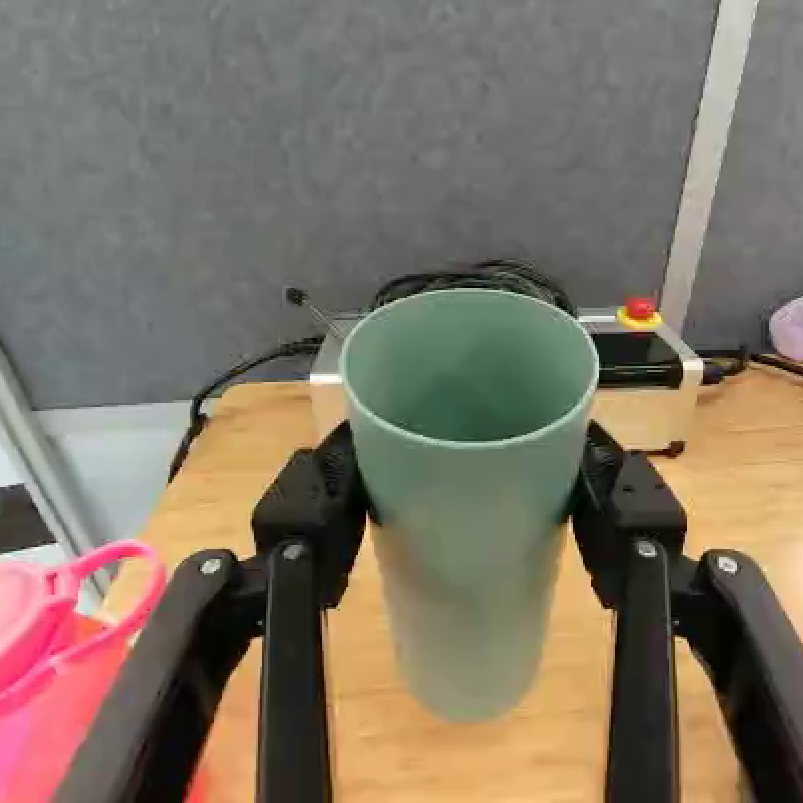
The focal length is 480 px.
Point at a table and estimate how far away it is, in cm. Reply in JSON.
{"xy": [775, 491], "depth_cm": 42.0}
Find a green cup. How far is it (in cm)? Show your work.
Location: (473, 543)
Opposite edges: (375, 520), (576, 483)
Apparent span = √((576 - 375)² + (520 - 483)²) = 204 px
Actual span ≈ 6.1 cm
Depth = focal length × actual span / apparent span = 480 × 6.1 / 204 = 14.4 cm
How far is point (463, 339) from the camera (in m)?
0.175
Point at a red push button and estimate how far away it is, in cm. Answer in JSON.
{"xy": [639, 309], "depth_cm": 48.5}
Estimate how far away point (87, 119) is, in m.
0.453
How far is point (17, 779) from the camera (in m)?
0.140
